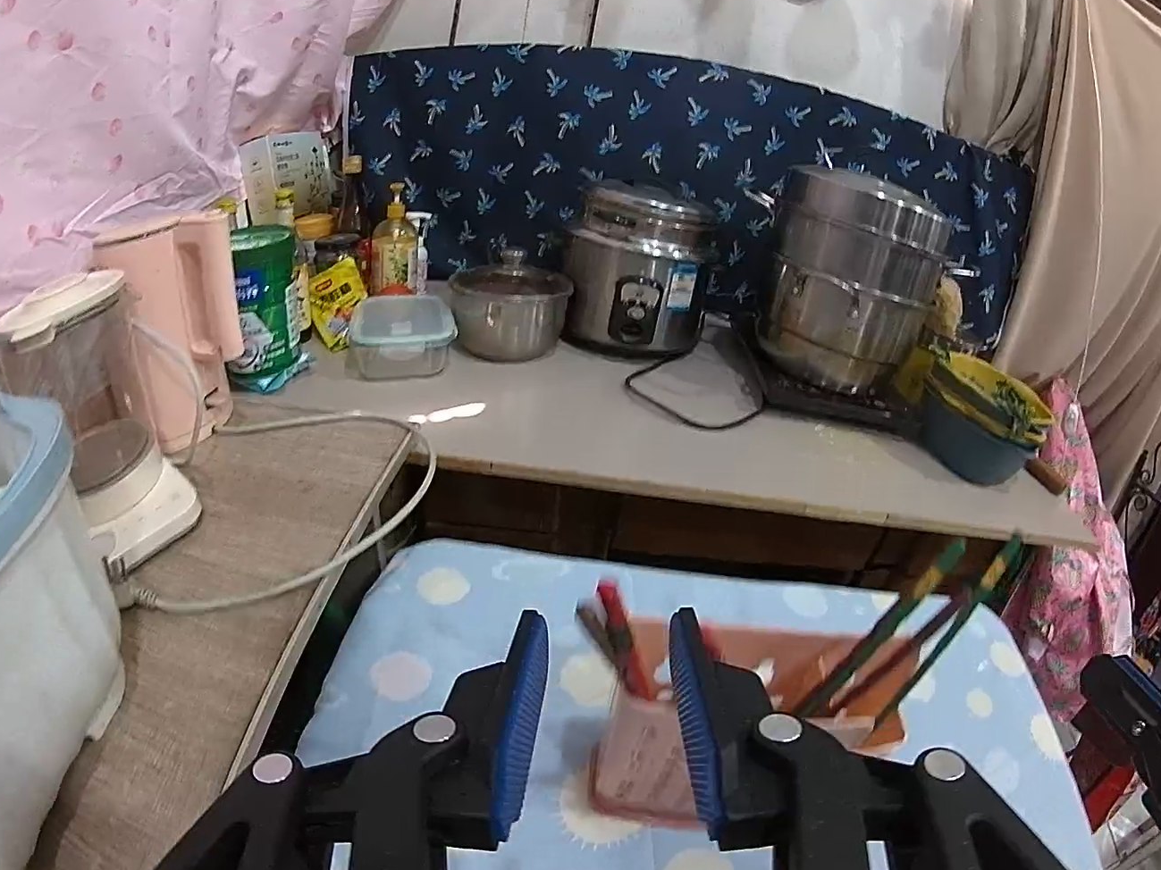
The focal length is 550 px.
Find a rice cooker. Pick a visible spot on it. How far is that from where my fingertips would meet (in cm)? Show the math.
Where the fingertips would meet: pixel (605, 623), depth ≈ 13.1 cm
Rice cooker: pixel (642, 245), depth ≈ 75.5 cm
Ahead = object depth − fingertip depth = 75.5 − 13.1 = 62.4 cm
Right of the fingertips ≈ 5.2 cm
Down from the fingertips ≈ -38.0 cm
Distance = √(ahead² + right² + down²) = √(62.4² + 5.2² + (-38.0)²) = 73.2 cm
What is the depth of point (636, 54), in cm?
78.6
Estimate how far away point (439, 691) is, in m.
0.387
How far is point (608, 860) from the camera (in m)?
0.296
